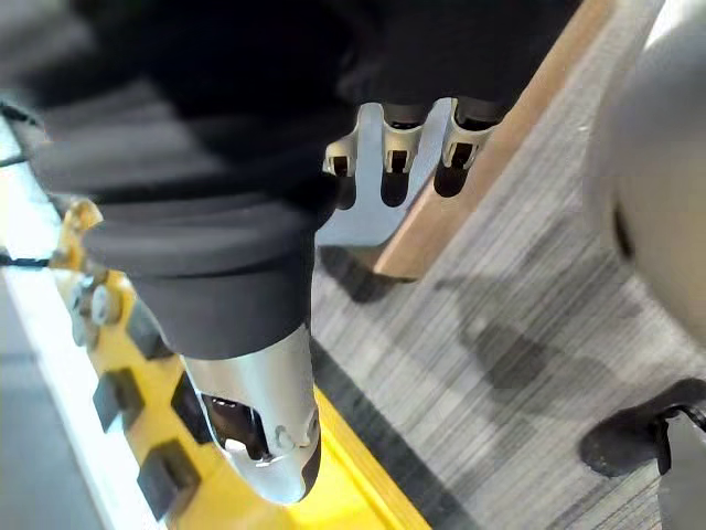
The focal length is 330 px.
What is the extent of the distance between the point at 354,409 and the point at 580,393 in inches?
15.84

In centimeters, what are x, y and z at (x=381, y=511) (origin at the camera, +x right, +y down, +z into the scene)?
(5.0, 31.9, 45.7)

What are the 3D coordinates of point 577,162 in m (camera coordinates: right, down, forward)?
(0.361, -0.177, 0.524)

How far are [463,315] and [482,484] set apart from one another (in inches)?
11.32

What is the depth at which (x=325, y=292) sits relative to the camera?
29.90 inches

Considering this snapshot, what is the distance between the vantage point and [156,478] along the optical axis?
2.070 feet

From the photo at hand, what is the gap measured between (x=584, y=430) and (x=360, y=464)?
342 mm

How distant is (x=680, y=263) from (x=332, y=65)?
6.65 inches

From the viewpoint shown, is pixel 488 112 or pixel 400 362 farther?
pixel 400 362

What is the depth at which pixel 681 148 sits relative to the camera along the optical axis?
0.424ft

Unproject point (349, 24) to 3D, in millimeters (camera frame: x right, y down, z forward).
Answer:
(1, -35, 47)

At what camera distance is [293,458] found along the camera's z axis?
8.0 centimetres

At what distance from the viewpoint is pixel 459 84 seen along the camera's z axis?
6.6cm

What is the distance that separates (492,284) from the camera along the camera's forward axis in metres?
0.580

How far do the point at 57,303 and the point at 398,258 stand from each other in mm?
934

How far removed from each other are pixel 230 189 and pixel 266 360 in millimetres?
35

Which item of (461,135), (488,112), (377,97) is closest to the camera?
(377,97)

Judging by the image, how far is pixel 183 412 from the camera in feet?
1.977

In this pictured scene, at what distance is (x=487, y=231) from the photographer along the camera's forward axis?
588 millimetres

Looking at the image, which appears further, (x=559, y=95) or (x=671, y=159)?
(x=559, y=95)

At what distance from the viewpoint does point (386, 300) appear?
680 millimetres

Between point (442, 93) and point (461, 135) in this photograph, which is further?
point (461, 135)

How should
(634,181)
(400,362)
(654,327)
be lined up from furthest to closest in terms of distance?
(400,362) > (654,327) > (634,181)
